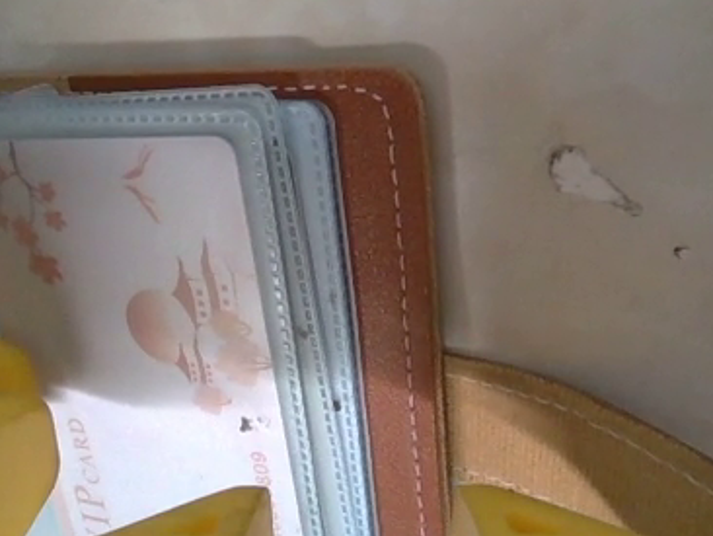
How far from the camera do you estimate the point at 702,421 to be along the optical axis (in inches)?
3.84

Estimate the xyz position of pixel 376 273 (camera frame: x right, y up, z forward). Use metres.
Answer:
(0.003, -0.001, 0.103)

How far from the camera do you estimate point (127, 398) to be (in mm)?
126

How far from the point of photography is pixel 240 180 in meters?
0.10

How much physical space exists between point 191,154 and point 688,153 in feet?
0.20

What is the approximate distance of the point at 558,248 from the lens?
97 millimetres

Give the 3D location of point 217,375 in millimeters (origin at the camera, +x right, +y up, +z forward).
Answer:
(-21, -16, 116)

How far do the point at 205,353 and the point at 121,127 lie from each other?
0.04 metres

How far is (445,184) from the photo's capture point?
100 mm

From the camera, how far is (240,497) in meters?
0.09

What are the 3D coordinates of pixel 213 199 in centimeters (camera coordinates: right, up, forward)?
(-1.9, 0.9, 10.3)

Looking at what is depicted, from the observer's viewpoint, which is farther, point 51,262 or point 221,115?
point 51,262

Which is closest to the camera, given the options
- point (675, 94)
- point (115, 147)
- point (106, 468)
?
point (675, 94)

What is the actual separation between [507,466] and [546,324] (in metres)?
0.02

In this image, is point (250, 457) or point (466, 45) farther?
point (250, 457)

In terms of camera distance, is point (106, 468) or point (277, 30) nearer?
point (277, 30)

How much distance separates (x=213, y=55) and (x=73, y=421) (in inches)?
2.71

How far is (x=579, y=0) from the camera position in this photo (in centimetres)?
8.4

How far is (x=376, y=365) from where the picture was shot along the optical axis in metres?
0.11

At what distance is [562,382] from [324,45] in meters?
0.06

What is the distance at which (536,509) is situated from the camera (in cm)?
8.2

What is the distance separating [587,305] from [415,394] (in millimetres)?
27

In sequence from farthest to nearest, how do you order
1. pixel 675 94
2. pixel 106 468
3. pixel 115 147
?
pixel 106 468
pixel 115 147
pixel 675 94
